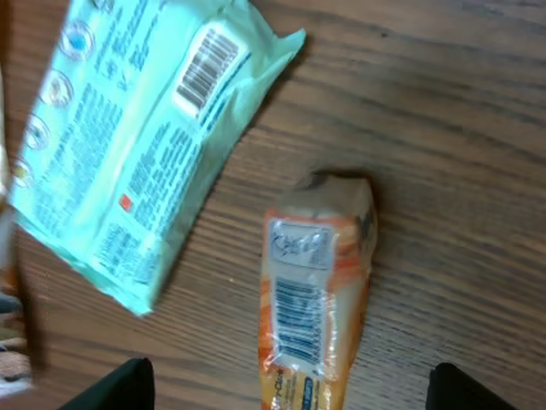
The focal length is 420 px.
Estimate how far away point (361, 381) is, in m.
0.17
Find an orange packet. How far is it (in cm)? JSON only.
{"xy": [317, 309], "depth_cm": 10.9}
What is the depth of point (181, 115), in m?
0.14
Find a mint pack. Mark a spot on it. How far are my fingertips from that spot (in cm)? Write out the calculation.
Where the fingertips would meet: pixel (293, 382), depth ~ 9.5 cm
Mint pack: pixel (132, 154), depth ~ 15.2 cm
Forward = object depth - fingertip depth = 15.2 - 9.5 = 5.7 cm
Right of the fingertips ~ -5.9 cm
Down from the fingertips ~ -6.2 cm
Straight-line distance = sqrt(forward**2 + right**2 + down**2) = sqrt(5.7**2 + (-5.9)**2 + (-6.2)**2) = 10.3 cm
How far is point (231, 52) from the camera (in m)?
0.13
